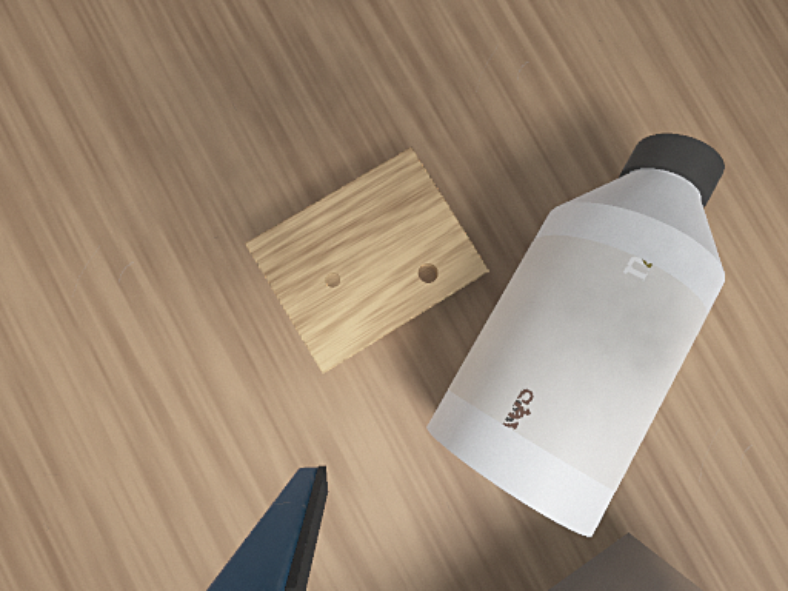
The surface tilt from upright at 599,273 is 61°.
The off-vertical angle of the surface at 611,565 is 0°.
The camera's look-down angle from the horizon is 85°.
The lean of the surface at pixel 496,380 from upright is 39°.
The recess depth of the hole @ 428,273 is 0.7 centimeters.
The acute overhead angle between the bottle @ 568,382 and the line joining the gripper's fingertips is 58°.
